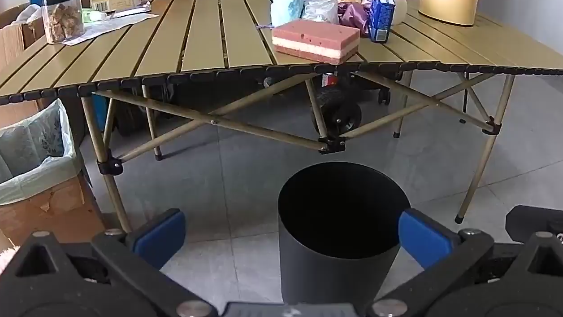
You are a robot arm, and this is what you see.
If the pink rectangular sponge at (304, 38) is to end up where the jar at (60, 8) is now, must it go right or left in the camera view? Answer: left
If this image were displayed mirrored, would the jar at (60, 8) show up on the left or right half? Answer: right
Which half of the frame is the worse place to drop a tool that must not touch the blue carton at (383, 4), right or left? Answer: right
